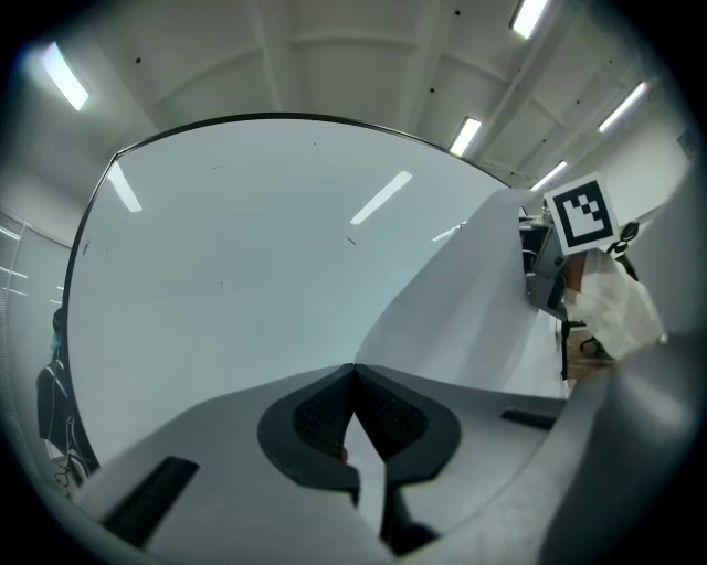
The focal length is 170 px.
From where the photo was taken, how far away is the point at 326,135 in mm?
222

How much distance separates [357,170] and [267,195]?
130mm

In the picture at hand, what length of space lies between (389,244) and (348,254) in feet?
0.176

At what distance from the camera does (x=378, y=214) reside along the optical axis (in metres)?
0.199

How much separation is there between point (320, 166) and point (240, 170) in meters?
0.105

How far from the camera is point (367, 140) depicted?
24.9 cm

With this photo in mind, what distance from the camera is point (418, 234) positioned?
0.212 m

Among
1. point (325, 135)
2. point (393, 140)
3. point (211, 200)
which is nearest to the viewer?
point (211, 200)

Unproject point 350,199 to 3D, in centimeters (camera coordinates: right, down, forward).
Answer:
(-0.3, -10.3, 19.4)

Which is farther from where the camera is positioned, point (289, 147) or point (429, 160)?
point (429, 160)

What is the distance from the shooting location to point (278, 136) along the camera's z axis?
0.194 metres

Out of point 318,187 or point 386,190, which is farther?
point 386,190

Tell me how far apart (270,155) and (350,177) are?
116 mm

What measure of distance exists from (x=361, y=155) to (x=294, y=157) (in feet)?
0.352

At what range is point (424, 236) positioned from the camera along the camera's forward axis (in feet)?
0.704

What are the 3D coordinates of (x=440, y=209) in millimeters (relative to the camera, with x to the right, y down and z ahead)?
(144, -121, 245)

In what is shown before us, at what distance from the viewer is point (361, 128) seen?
259mm

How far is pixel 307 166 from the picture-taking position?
190 mm

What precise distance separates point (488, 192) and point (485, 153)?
3.639 meters

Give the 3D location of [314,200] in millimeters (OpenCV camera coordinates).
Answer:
(-45, -95, 179)

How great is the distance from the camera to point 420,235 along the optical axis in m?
0.213

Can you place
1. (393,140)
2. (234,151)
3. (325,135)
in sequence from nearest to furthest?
(234,151)
(325,135)
(393,140)

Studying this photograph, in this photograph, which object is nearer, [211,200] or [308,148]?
[211,200]
